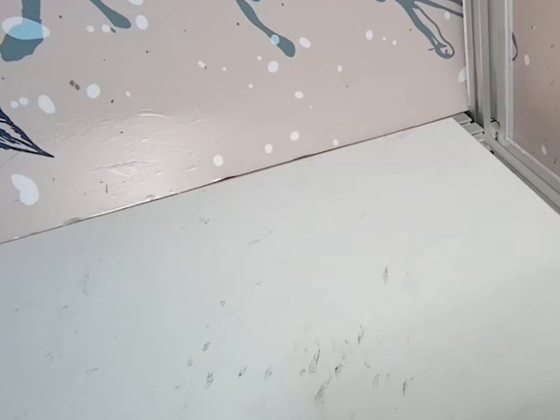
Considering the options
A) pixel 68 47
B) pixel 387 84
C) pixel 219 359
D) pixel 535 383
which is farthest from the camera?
pixel 387 84

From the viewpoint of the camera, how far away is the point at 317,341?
28.9 centimetres

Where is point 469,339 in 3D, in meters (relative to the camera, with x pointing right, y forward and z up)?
(0.108, 0.253, -0.070)

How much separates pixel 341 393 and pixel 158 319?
0.468 ft

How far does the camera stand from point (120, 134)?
1.699 ft

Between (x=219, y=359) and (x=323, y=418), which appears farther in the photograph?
(x=219, y=359)

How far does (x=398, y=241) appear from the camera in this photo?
1.119ft

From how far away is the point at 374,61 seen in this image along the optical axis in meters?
0.509

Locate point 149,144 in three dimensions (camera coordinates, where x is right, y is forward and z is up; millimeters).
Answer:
(-117, 522, 60)

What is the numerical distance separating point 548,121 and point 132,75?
1.319 ft

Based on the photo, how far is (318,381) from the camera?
0.265m

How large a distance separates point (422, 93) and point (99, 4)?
317 mm

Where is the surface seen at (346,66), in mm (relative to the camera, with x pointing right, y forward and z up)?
(75, 510, 145)

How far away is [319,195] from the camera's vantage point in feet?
1.380

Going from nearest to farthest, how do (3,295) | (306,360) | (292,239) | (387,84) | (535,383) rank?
(535,383), (306,360), (292,239), (3,295), (387,84)

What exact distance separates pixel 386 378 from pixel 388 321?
1.50 inches

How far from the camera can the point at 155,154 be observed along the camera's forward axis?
0.526 m

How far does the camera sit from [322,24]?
49.3cm

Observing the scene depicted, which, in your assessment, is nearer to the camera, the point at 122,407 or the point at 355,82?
the point at 122,407

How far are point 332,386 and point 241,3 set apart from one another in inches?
14.06

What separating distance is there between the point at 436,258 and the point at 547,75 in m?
0.228

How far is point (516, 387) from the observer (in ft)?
0.724

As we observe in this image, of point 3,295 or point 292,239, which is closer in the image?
point 292,239
